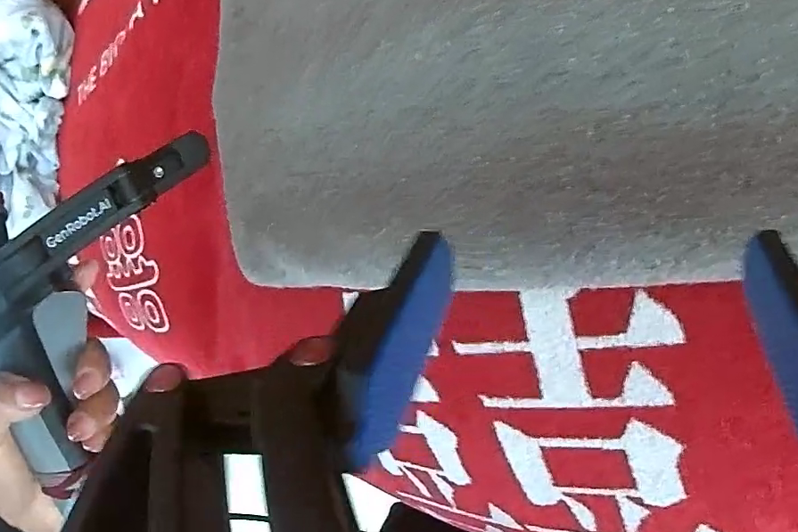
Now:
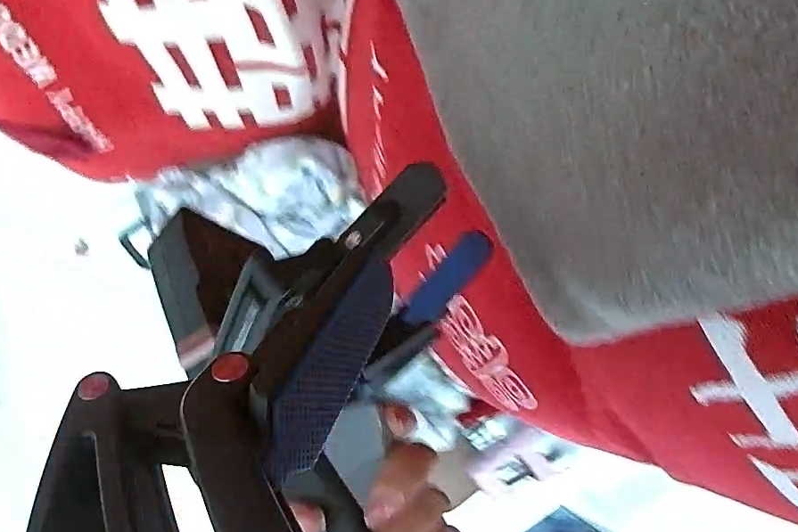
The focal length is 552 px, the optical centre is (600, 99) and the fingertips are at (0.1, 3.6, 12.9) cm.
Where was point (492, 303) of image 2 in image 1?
[160, 226]
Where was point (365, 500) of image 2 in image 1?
[68, 377]
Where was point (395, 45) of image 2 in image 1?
out of view
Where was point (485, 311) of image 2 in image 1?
[151, 232]
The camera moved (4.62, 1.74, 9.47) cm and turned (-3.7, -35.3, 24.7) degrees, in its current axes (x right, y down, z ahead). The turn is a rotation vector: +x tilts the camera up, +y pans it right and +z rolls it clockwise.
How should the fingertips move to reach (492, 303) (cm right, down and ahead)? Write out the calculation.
Same point in image 1: (160, 226)
Lens distortion: too large to triangulate
Depth: about 32.2 cm
Right of the camera: about -6.7 cm
Down from the camera: about 12.7 cm
Offset = (right, down, depth) - fingertips = (-6.7, 12.7, 32.2) - (0.1, 3.6, 12.9) = (-6.8, 9.1, 19.3) cm
Would closing now pinch that exact spot? no
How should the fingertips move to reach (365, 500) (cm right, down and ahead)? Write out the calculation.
Same point in image 1: (68, 377)
Lens distortion: too large to triangulate
Depth: about 16.0 cm
Right of the camera: about -9.3 cm
Down from the camera: about 15.9 cm
Offset = (right, down, depth) - fingertips = (-9.3, 15.9, 16.0) - (0.1, 3.6, 12.9) = (-9.4, 12.3, 3.1) cm
Would closing now pinch that exact spot? no
